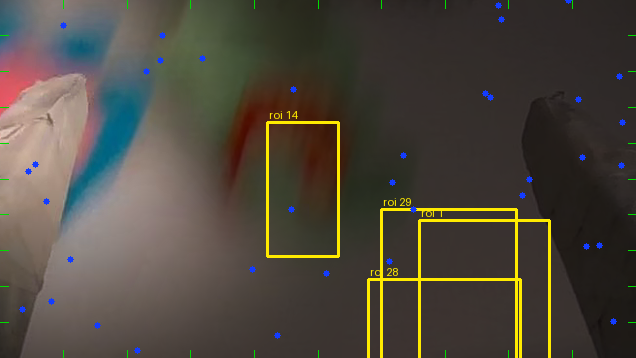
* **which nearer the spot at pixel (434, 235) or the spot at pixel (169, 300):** spot at pixel (169, 300)
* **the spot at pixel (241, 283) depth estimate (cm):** 35.0
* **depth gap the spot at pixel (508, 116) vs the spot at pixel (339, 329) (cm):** 13.6
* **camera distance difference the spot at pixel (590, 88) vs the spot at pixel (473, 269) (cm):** 13.7
